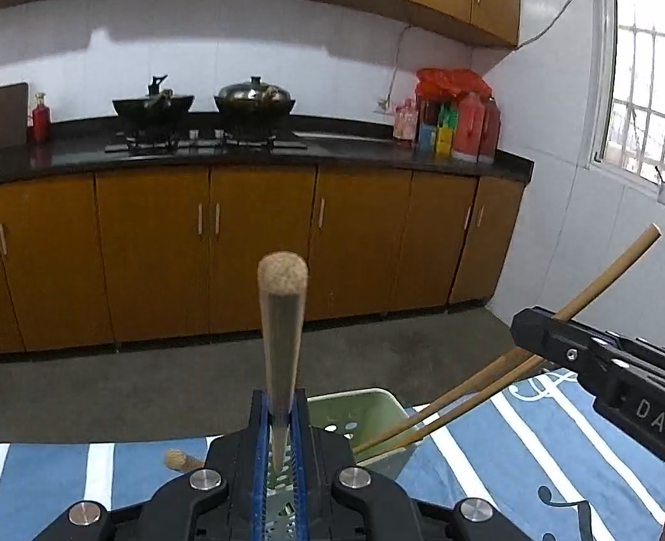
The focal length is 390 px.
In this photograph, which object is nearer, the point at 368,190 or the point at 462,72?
the point at 368,190

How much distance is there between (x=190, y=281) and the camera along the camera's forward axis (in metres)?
1.338

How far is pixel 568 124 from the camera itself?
154.7 cm

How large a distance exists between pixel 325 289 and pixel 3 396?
1.342 metres

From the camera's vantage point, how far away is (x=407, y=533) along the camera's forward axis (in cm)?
6.0

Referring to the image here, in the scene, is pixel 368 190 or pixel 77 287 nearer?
pixel 77 287

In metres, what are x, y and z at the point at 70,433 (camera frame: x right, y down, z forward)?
(-0.809, 0.503, 0.947)

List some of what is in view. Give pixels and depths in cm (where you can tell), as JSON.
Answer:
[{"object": "dark counter", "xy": [214, 157], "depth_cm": 118.1}, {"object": "pale green perforated utensil holder", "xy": [363, 412], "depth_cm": 28.9}, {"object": "wooden chopstick", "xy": [282, 323]}]

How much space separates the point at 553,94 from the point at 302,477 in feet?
6.875

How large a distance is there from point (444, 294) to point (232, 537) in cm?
194.9

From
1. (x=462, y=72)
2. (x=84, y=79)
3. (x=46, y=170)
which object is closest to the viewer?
(x=46, y=170)

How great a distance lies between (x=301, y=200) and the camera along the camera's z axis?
137.8 centimetres

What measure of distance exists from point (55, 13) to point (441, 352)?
2300 mm

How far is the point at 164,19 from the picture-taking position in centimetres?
133.3

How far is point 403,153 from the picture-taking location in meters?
1.695

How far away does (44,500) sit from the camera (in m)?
0.249

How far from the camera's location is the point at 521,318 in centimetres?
17.3

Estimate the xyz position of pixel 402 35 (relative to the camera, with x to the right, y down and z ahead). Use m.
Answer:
(0.411, -1.257, 1.811)
